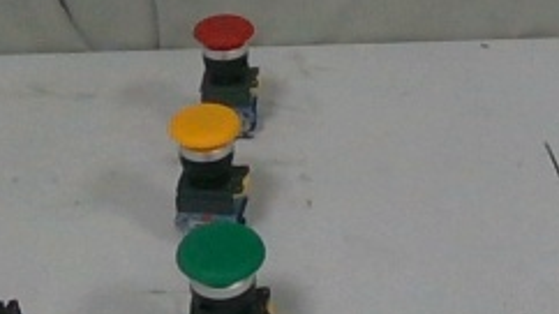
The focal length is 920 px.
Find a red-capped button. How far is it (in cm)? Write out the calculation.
Pixel: (222, 31)
Endpoints: (195, 32), (252, 32)
Span in the image = 252 − 195 = 57 px
Physical span ≈ 3.6 cm
Distance = focal length × physical span / span in the image = 920 × 3.6 / 57 = 58.1 cm
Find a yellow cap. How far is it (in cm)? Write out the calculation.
Pixel: (202, 128)
Endpoints: (169, 128), (239, 128)
Span in the image = 239 − 169 = 70 px
Physical span ≈ 3.7 cm
Distance = focal length × physical span / span in the image = 920 × 3.7 / 70 = 48.6 cm
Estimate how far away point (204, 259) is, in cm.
39.2
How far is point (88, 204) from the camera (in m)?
0.552
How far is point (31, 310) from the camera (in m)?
0.477
